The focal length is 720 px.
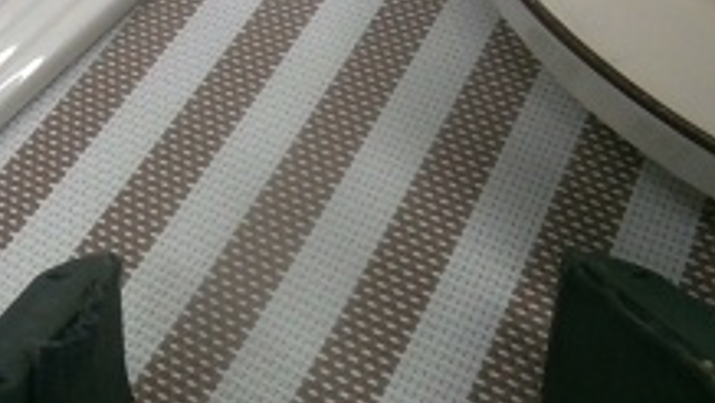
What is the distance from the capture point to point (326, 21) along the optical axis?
0.146 metres

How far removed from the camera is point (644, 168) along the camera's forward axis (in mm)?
130

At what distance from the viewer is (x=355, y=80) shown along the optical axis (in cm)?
13.8

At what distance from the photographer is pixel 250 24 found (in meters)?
0.145

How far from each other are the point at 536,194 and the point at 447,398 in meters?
0.040

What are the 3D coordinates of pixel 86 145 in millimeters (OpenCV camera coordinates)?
(-50, -10, 128)

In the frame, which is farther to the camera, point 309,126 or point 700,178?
point 309,126

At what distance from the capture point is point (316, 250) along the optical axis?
11.8 centimetres

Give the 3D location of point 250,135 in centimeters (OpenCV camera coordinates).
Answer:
(-2.0, -1.2, 13.0)

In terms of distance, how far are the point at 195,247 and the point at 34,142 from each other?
0.127 feet

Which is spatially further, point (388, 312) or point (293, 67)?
point (293, 67)

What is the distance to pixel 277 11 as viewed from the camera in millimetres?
147

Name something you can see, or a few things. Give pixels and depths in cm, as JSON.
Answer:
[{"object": "striped mat", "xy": [316, 263], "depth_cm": 11.7}]

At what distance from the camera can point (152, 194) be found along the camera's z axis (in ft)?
0.402

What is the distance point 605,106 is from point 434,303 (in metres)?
0.038

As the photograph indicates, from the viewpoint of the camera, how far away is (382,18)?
14.7 cm

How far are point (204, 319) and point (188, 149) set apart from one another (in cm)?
3.4

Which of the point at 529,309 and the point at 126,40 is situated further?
the point at 126,40
